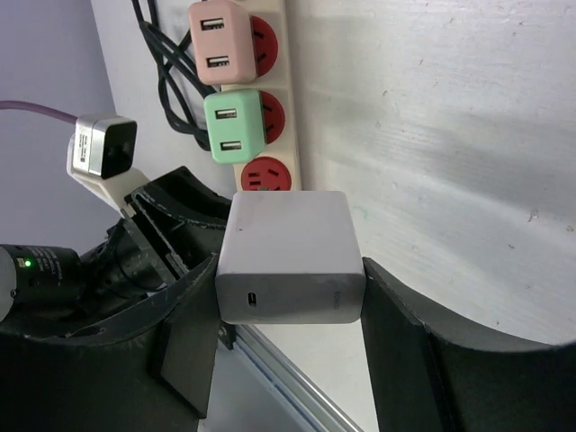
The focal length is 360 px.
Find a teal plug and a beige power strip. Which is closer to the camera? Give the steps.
Teal plug: pixel (235, 119), depth ≈ 20.1 cm
Beige power strip: pixel (274, 81), depth ≈ 22.4 cm
Comparison: 20.1 < 22.4
Closer: teal plug
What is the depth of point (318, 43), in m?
0.229
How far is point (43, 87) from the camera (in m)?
0.556
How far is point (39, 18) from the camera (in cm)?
52.1
